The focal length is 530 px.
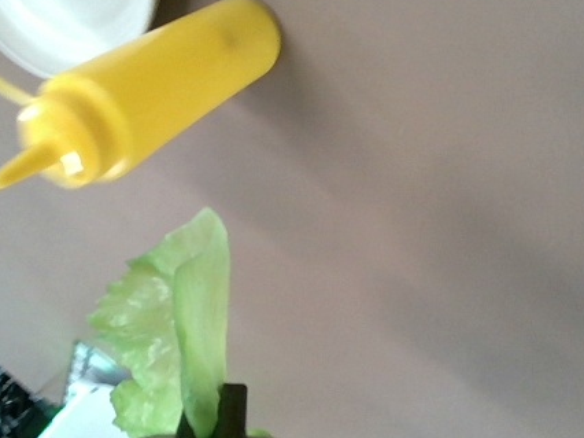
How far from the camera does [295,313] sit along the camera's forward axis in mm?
404

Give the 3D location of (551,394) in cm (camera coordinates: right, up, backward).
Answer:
(15.9, -10.8, -33.3)

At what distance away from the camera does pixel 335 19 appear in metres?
0.27

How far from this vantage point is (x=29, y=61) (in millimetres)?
364

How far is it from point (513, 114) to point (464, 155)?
3.2cm

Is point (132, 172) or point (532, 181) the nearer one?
point (532, 181)

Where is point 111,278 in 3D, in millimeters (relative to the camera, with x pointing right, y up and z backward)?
(-174, -57, -501)

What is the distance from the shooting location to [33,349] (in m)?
0.69

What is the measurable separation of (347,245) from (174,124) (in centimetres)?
15.3

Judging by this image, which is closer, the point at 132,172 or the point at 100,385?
the point at 132,172

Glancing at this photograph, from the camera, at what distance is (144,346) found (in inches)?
5.96

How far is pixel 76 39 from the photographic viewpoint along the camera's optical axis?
0.35 meters

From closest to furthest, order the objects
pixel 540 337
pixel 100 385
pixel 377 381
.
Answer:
pixel 540 337
pixel 377 381
pixel 100 385

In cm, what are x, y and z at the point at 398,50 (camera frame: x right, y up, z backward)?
(5.2, 8.3, -26.6)

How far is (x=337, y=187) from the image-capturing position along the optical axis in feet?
1.06

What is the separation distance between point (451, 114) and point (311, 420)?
30.8 cm

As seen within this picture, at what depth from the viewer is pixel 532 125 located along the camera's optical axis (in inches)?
10.12

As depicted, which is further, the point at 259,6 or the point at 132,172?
the point at 132,172

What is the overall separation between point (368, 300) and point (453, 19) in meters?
0.19

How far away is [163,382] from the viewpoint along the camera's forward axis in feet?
0.50

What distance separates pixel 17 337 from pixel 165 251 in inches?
25.79

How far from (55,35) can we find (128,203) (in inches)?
5.47

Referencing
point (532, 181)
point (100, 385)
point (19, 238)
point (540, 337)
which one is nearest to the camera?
point (532, 181)
